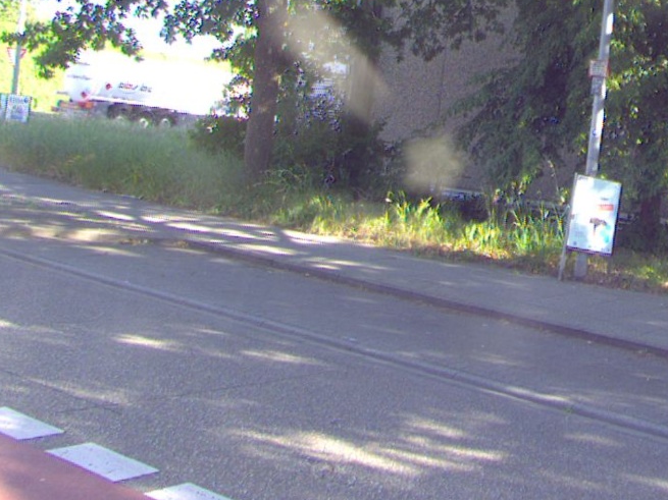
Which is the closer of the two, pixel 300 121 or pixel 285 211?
pixel 285 211

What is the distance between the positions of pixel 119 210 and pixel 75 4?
18.4 ft

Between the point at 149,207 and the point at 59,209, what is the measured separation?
5.89ft

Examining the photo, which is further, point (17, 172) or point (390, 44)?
point (390, 44)

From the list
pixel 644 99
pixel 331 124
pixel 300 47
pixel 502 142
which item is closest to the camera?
pixel 644 99

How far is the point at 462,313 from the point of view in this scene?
32.1ft

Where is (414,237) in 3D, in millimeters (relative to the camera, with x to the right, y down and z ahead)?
(1099, -155, 13720)

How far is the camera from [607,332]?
29.3ft

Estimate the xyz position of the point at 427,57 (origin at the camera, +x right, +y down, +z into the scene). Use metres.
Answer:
(2.09, -4.15, 22.38)

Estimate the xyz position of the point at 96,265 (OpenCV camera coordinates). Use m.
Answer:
(-2.32, 0.13, 10.96)

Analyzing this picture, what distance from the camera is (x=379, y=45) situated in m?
25.7

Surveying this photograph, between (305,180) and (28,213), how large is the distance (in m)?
5.51

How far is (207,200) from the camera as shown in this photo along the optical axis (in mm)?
16496

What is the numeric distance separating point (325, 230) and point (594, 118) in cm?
416

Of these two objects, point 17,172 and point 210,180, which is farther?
point 17,172

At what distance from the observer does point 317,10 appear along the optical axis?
2225cm

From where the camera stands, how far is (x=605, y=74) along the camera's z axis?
11593mm

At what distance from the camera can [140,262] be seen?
11323mm

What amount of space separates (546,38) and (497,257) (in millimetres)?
3295

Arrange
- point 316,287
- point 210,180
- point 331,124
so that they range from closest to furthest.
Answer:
point 316,287 < point 210,180 < point 331,124

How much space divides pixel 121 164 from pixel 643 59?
8796mm

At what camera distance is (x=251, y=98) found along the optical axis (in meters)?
20.5

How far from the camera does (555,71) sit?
47.8 ft
